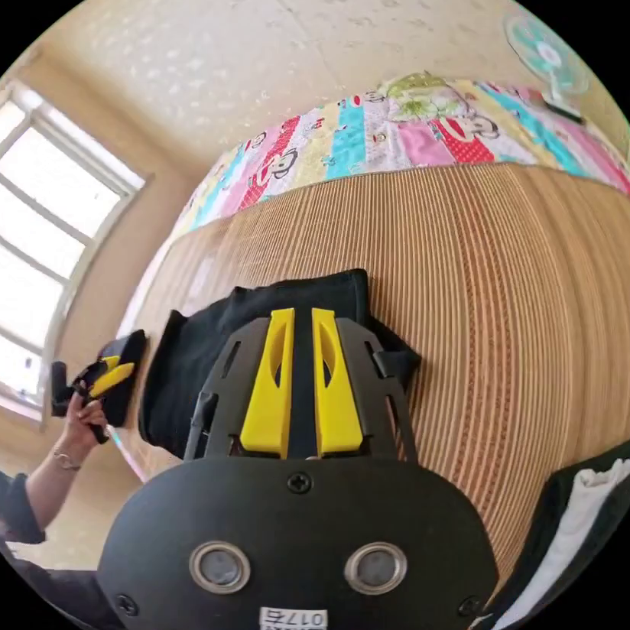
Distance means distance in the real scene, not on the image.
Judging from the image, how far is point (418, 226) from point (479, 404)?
0.258 m
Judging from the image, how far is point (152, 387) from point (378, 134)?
0.867 m
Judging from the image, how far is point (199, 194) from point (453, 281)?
1.185 m
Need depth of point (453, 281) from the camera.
0.244 m
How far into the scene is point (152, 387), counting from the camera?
0.378 m
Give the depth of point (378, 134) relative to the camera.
0.470 m
